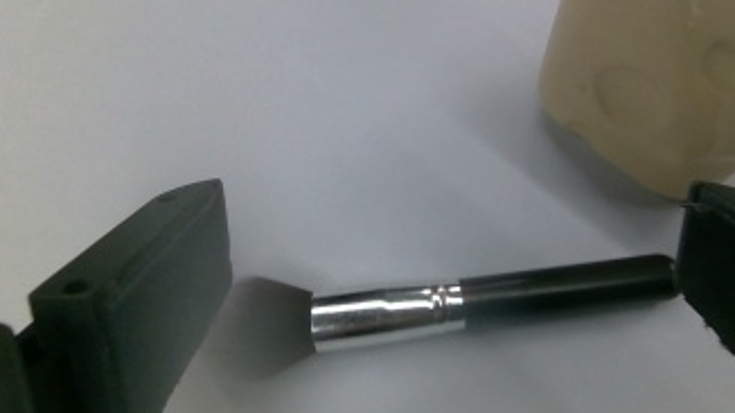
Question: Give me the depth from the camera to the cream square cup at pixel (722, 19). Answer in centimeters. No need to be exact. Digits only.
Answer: 12

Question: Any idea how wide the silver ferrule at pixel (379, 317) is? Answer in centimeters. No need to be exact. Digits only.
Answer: 2

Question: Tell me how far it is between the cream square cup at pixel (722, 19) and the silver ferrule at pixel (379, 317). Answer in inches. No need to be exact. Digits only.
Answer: 5

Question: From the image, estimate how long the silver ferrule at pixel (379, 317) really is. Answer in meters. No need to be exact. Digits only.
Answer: 0.05

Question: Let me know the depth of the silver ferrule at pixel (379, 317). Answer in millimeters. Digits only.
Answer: 162

